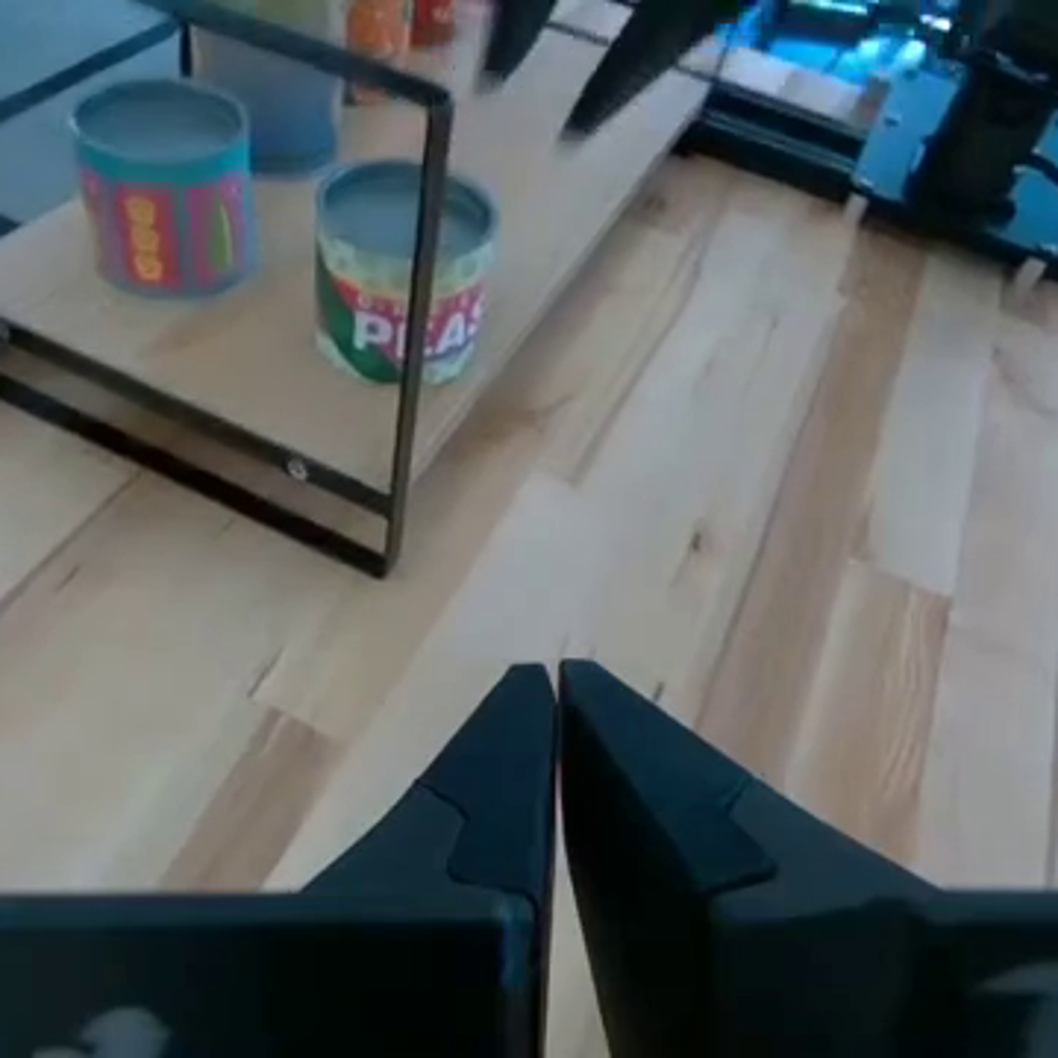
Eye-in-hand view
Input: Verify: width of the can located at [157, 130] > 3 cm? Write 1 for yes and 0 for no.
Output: 1
